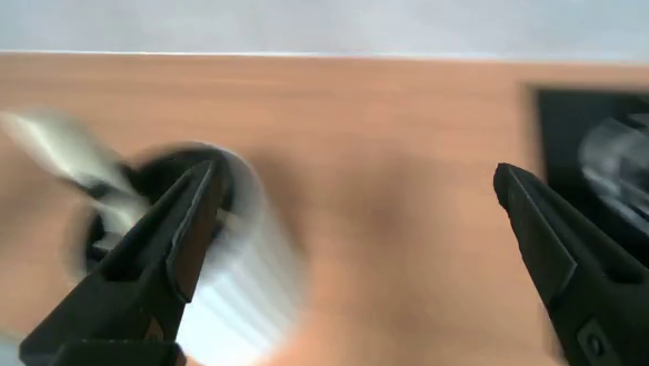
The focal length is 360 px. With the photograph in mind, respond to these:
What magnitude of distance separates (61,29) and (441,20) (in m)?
0.815

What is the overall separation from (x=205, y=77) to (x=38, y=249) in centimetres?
42.6

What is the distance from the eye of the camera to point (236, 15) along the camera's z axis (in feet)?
2.269

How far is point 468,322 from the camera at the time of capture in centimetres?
39.7

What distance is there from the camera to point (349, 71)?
696mm

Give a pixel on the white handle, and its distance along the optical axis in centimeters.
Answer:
[63,148], 22.5 centimeters

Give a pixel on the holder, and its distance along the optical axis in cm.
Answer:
[236,283], 28.7 cm

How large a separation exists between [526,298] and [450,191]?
16.3cm

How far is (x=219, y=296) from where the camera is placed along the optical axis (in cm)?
27.8

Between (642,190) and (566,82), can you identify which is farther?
(566,82)

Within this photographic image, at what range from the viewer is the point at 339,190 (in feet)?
1.739

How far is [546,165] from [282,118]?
422mm

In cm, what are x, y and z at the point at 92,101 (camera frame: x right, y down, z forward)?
(-49.1, -17.2, 78.0)

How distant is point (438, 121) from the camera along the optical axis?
0.585m

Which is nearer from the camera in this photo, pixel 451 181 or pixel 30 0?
pixel 451 181

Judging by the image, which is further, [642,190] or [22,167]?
[22,167]

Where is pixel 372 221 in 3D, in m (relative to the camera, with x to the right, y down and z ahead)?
(0.065, 0.052, 0.491)

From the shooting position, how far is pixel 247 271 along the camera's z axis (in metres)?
0.294

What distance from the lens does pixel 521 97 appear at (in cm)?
58.8
